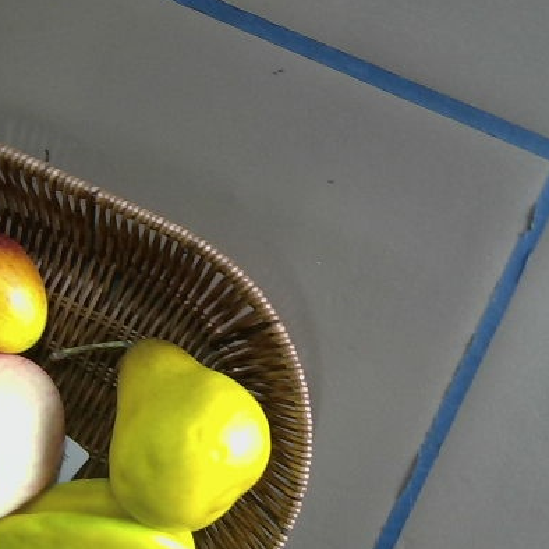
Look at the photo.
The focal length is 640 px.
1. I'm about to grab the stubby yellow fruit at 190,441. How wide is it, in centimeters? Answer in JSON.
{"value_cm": 7.3}
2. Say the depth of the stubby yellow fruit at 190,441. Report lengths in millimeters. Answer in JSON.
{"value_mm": 282}
